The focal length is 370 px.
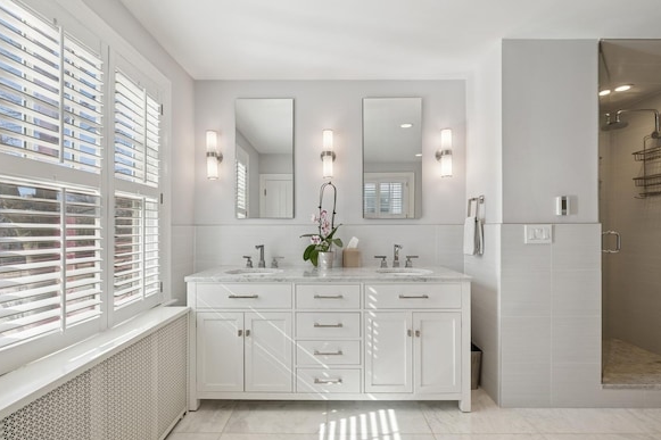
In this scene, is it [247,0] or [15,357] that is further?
[247,0]

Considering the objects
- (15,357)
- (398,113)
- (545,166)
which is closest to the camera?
(15,357)

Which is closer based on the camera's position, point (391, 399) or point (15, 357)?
point (15, 357)

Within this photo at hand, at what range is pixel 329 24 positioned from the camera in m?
2.29

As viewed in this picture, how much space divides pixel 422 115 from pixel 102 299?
8.41 ft

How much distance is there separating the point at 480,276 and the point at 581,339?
2.40ft

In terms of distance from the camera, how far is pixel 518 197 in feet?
8.06

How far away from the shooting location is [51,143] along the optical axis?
1.52 metres

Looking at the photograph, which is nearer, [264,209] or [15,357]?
[15,357]

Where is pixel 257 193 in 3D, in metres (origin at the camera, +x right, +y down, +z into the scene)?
(-0.60, -0.21, 3.10)

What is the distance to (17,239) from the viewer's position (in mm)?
1356

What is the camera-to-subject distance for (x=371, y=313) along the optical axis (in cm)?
240

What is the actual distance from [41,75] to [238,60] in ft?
5.00

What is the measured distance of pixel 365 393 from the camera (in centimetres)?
239

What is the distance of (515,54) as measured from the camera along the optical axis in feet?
8.10

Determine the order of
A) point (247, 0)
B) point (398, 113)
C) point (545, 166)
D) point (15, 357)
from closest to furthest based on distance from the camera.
1. point (15, 357)
2. point (247, 0)
3. point (545, 166)
4. point (398, 113)

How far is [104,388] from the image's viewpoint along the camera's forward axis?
61.8 inches

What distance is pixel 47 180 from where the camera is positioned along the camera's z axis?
1491 millimetres

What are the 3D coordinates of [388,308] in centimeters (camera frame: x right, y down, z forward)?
(38, 57, 240)

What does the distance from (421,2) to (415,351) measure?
2.07m

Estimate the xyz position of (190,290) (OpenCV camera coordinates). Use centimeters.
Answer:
(-91, 46, 245)

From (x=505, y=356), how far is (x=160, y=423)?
6.97 ft

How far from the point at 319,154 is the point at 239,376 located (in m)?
1.77
